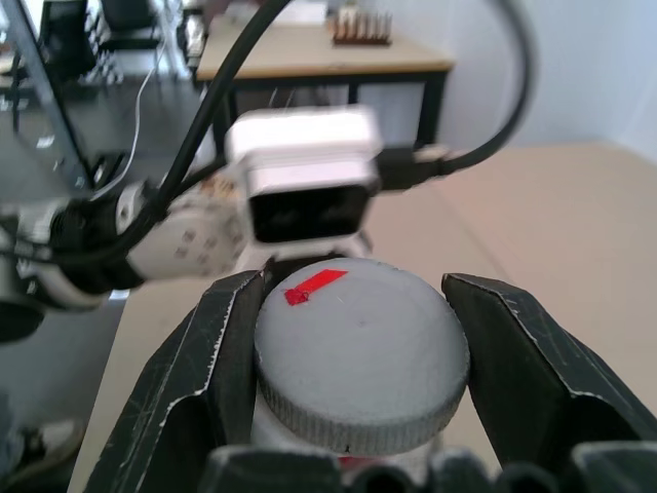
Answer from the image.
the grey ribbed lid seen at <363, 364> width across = 4.3 cm
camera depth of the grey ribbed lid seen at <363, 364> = 8.1 cm
